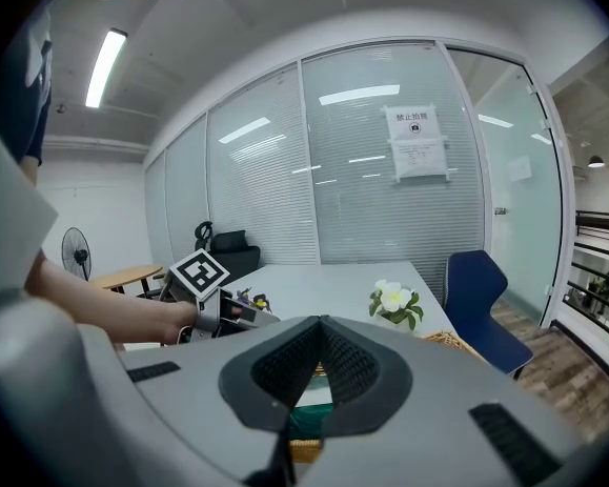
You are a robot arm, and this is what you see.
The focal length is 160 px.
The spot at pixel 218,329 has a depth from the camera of 196 mm.
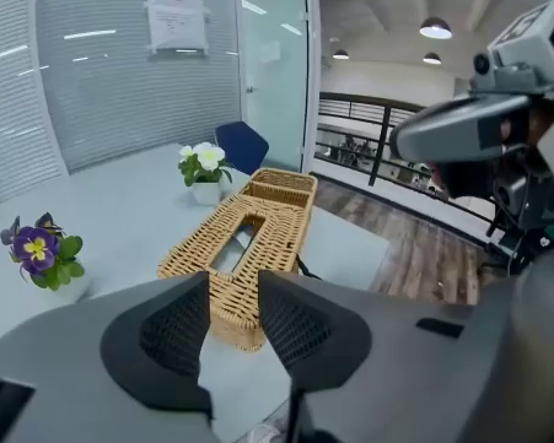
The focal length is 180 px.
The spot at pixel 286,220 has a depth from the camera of 262 mm.
